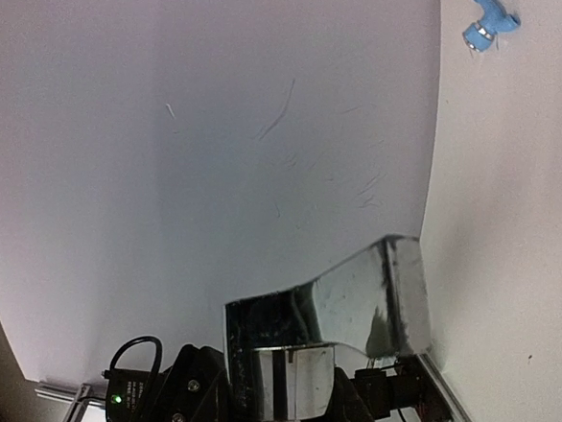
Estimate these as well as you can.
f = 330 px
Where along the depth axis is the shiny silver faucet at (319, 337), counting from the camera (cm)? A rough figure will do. About 7 centimetres from the camera.
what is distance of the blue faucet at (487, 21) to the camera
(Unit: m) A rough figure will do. Somewhere near 0.32 metres.
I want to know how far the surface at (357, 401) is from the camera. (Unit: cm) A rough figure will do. It's roughly 7 centimetres from the lens.
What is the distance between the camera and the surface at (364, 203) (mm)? It's about 580 millimetres away.
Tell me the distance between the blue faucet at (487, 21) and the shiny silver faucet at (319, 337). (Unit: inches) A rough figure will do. Roughly 18 inches.
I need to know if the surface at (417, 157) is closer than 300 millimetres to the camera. No
